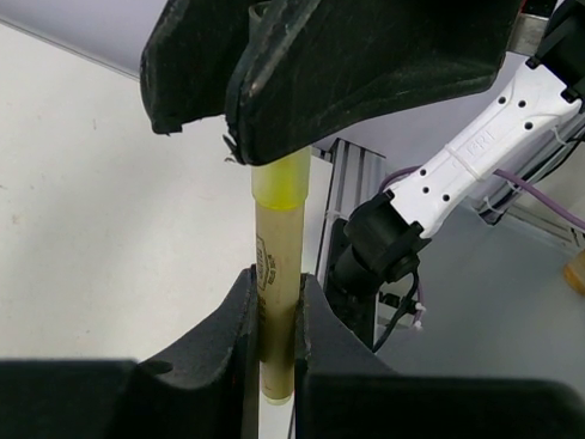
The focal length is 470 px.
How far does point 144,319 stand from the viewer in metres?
0.481

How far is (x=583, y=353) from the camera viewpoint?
0.701m

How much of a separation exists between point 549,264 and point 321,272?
1.536 feet

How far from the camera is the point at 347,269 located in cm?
55.9

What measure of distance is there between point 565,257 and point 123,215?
766 mm

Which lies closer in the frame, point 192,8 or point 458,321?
point 192,8

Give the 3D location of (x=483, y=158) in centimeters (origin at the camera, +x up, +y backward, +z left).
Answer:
(5.9, -44.7, -18.5)

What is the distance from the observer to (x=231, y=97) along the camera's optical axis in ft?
0.206

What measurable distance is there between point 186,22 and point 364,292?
523mm

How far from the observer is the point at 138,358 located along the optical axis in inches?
17.87

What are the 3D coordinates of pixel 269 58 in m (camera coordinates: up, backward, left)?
(0.021, -0.062, 0.003)

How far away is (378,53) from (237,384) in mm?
64

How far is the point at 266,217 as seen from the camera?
4.14 inches

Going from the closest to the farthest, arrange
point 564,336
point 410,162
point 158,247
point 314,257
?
point 158,247
point 314,257
point 564,336
point 410,162

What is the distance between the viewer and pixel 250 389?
9.9 cm

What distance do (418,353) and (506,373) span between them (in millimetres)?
140

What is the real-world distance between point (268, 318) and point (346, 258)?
0.446m

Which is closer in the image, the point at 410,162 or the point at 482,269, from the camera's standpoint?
the point at 482,269

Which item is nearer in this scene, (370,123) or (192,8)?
(192,8)

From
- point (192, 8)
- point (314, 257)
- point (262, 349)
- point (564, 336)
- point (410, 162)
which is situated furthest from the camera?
point (410, 162)

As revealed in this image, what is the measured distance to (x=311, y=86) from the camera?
7.0cm

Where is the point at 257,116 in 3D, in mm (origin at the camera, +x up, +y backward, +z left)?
(14, -63, 5)

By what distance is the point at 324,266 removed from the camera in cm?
61.4
